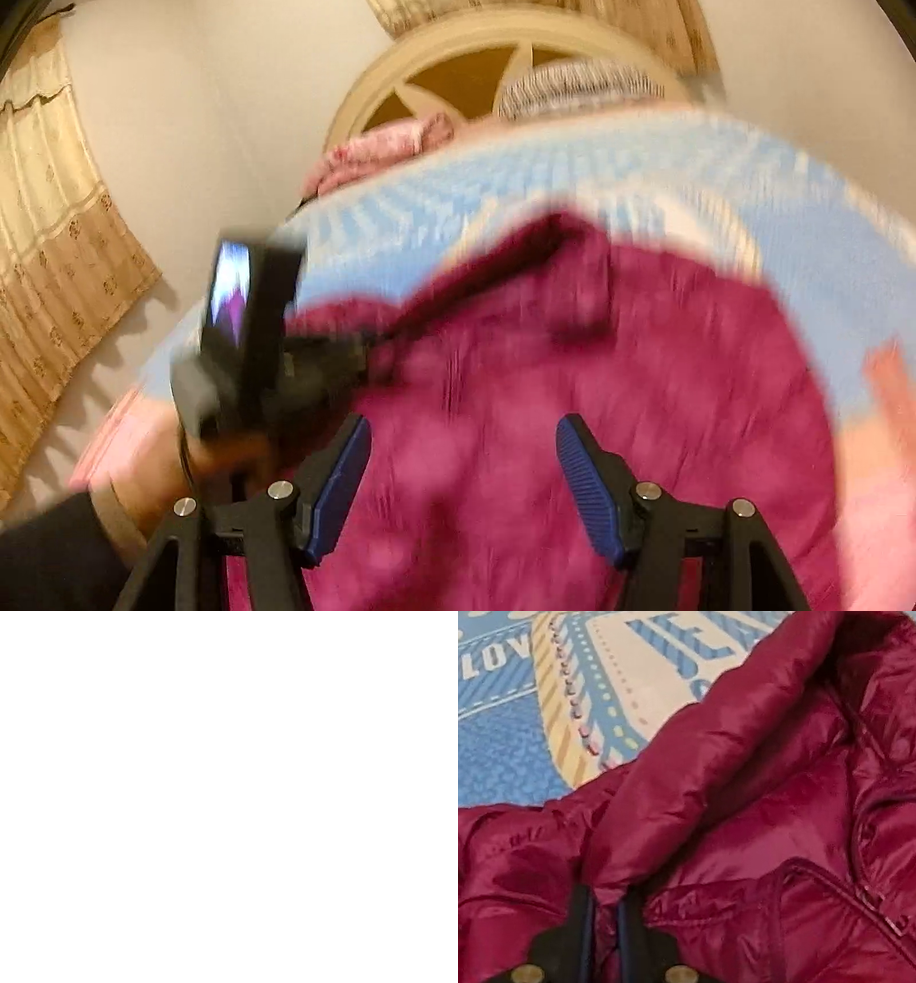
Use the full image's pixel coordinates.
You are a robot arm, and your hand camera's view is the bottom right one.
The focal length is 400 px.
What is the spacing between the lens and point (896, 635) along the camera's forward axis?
0.163 metres

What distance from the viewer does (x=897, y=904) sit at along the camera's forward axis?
0.117 metres

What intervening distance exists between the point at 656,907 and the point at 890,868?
0.081 m

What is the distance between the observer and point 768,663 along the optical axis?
139 millimetres

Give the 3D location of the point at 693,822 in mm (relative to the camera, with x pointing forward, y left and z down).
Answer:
(120, -2, 8)

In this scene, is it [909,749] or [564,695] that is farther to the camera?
[564,695]

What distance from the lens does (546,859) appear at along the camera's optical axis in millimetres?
116

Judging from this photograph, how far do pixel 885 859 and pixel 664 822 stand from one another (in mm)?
79

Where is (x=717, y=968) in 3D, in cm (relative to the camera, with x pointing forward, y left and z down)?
(10.5, -1.0, 4.7)

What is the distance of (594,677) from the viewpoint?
0.762 ft

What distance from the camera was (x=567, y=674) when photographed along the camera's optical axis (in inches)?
9.26

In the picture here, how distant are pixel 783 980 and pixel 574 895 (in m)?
0.062

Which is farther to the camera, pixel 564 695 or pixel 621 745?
pixel 564 695

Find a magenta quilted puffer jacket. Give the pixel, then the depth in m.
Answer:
(845, 821), 0.138 m

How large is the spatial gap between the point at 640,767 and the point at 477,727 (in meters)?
0.125

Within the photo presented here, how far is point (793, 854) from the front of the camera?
130 mm

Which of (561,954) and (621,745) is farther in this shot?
(621,745)

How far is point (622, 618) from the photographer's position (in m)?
0.298
